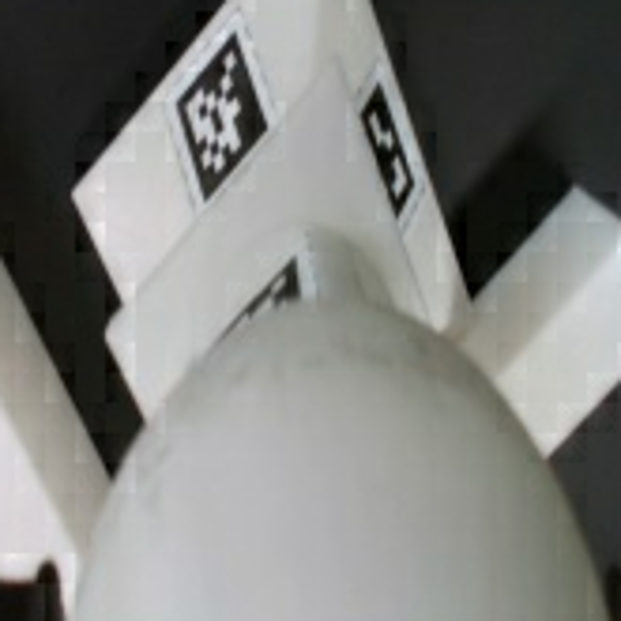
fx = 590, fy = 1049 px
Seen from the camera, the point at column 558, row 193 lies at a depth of one hundred eighty-eight millimetres.
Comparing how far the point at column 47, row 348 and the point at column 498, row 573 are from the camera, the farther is the point at column 47, row 348.
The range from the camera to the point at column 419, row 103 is one hundred seventy-eight millimetres.
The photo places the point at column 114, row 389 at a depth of one hundred eighty-four millimetres.
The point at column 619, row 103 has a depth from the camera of one hundred eighty-five millimetres.
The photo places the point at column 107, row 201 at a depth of one hundred sixty-five millimetres.
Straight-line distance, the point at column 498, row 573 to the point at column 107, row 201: one hundred thirty-nine millimetres.
